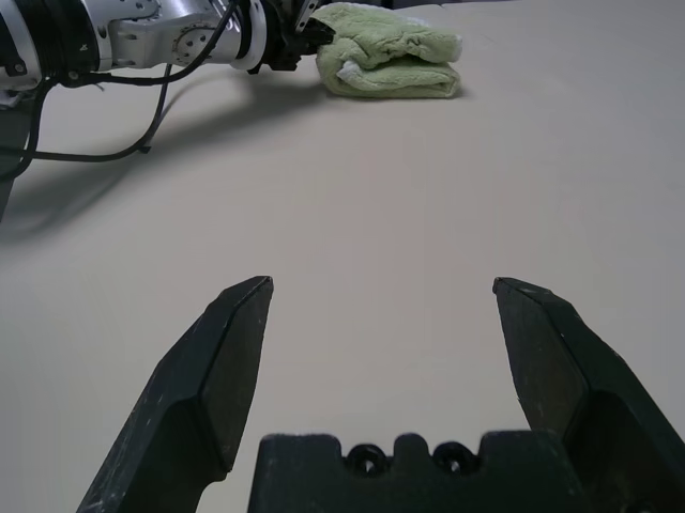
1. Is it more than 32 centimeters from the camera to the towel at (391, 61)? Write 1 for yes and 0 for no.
1
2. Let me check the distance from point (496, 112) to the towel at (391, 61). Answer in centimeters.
12.6 centimeters
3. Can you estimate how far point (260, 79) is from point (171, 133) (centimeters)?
13.8 centimeters
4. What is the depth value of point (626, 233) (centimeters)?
32.8 centimeters
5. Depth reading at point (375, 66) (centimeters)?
45.5 centimeters
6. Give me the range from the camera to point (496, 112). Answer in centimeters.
45.4 centimeters
